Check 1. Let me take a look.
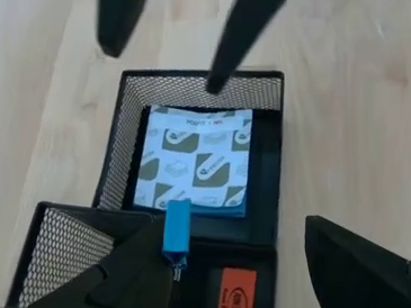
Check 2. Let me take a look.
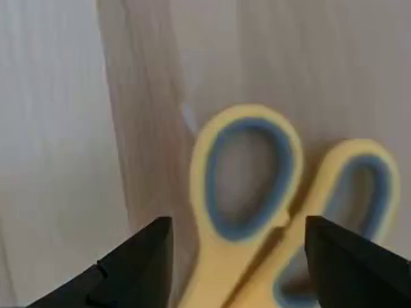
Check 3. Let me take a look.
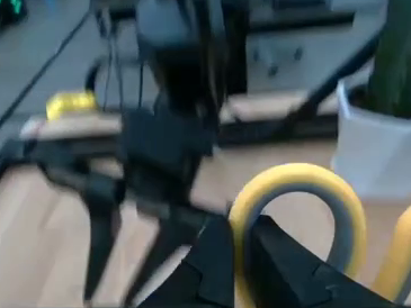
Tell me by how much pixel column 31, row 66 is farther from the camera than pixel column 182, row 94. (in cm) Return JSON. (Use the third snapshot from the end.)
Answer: {"result_cm": 6.9}
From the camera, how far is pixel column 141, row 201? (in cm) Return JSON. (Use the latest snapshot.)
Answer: {"result_cm": 26.9}
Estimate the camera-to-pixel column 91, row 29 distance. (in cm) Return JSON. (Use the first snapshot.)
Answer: {"result_cm": 32.9}
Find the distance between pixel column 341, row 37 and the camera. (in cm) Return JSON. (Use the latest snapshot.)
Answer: {"result_cm": 340.2}
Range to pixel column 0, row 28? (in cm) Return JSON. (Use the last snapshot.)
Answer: {"result_cm": 469.3}
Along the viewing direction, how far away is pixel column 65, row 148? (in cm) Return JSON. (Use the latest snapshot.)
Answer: {"result_cm": 67.5}
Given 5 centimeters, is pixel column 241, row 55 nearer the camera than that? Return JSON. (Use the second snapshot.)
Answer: {"result": false}
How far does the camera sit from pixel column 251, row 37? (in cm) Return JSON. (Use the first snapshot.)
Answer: {"result_cm": 8.0}
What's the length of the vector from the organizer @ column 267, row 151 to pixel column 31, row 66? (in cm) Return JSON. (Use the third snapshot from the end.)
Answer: {"result_cm": 22.2}
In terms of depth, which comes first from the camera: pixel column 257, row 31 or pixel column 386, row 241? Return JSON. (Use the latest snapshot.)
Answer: {"result": "pixel column 386, row 241"}
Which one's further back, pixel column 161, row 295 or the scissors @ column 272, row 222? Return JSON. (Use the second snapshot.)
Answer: {"result": "scissors @ column 272, row 222"}
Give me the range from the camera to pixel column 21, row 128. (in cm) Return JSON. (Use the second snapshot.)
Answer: {"result_cm": 12.3}
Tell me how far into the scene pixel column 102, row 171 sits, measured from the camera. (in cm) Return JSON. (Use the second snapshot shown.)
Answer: {"result_cm": 12.9}
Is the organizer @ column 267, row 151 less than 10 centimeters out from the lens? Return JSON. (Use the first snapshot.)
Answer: {"result": false}
